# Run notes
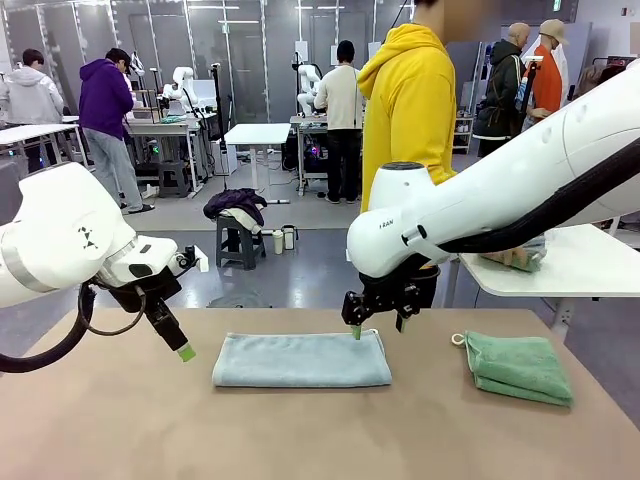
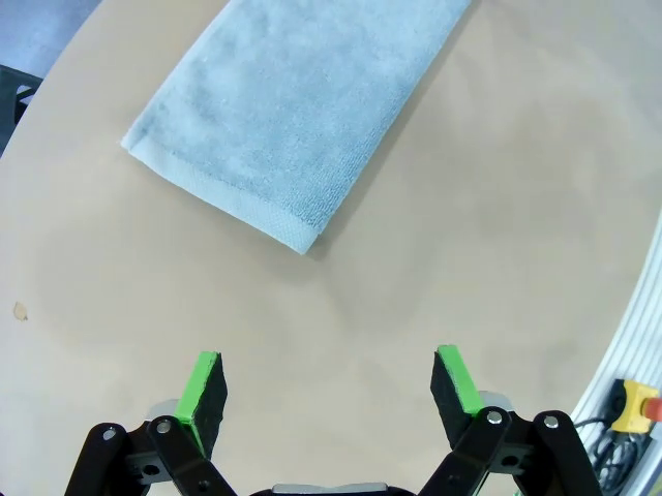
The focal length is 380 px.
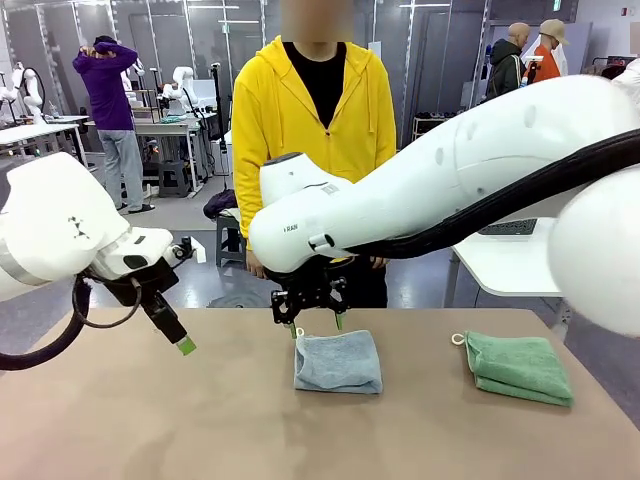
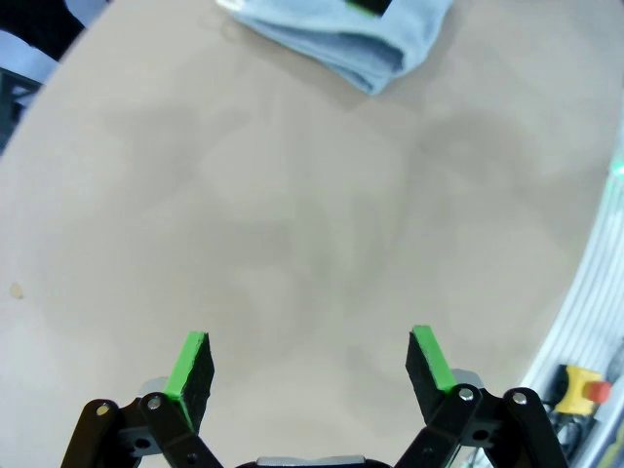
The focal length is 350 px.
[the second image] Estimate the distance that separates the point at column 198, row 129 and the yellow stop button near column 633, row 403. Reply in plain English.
Around 65 cm.
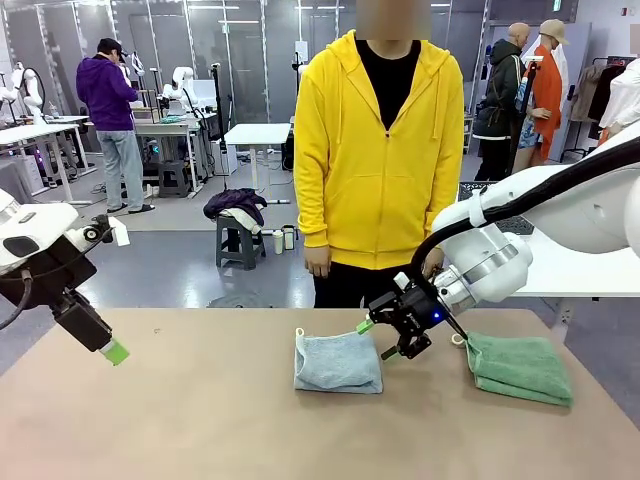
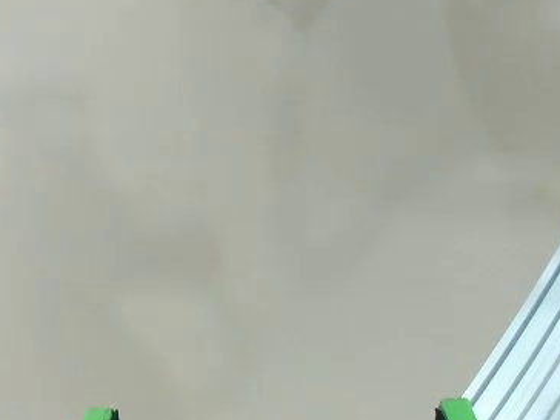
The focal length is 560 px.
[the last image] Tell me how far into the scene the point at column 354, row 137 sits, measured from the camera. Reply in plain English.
Roughly 39 cm from the viewpoint.
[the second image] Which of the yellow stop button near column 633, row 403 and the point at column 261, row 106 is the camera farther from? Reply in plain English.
The yellow stop button near column 633, row 403 is the farther one.
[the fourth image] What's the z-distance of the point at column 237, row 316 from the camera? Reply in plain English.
Depth: 29 cm.
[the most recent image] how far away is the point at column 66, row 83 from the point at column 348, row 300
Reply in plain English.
approx 25 cm
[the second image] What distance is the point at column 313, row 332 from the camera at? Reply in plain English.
Estimated at 27 cm.
